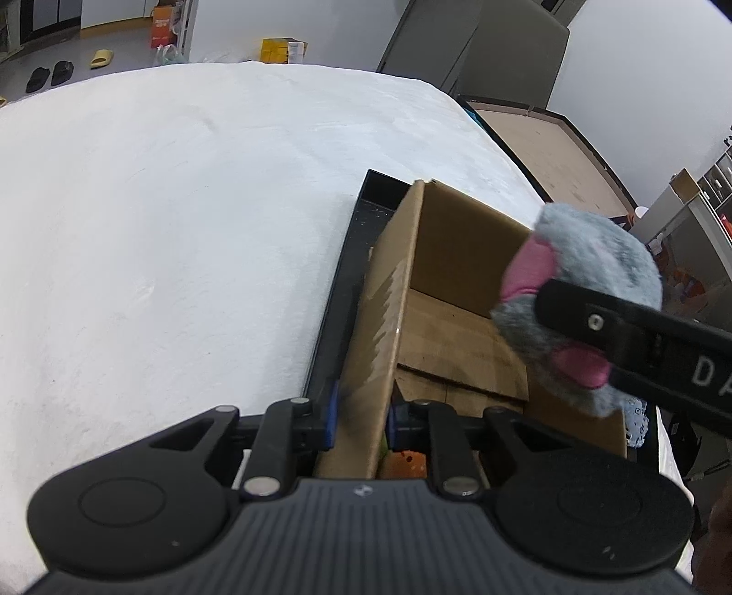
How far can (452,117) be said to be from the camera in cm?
49.6

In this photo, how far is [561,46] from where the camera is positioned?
0.608 m

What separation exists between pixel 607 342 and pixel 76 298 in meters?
0.284

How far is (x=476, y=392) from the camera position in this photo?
0.714ft

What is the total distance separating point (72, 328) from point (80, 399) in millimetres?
49

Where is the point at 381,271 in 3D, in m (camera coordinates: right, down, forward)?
(0.011, -0.017, 0.179)

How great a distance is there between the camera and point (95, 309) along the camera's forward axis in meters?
0.176

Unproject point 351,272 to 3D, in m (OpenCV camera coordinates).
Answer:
(-0.007, -0.024, 0.257)

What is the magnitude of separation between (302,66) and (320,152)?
260 mm

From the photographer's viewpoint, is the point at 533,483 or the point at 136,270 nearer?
the point at 533,483

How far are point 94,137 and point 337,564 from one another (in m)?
0.410

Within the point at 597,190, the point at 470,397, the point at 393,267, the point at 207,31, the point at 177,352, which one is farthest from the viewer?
the point at 207,31

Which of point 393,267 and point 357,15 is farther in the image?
point 357,15

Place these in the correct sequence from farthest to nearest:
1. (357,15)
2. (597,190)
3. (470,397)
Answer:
(357,15) → (597,190) → (470,397)

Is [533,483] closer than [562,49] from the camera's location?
Yes

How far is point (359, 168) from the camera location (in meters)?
0.342

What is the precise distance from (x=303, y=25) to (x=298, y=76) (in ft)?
3.223

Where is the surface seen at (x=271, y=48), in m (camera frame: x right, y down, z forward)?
(-0.345, -0.986, 1.006)

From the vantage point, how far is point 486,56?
0.564 metres

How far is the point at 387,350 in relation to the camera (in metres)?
0.127

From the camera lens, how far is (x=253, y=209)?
0.871 ft

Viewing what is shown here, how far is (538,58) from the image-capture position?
0.617 meters

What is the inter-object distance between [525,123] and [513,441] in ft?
2.553
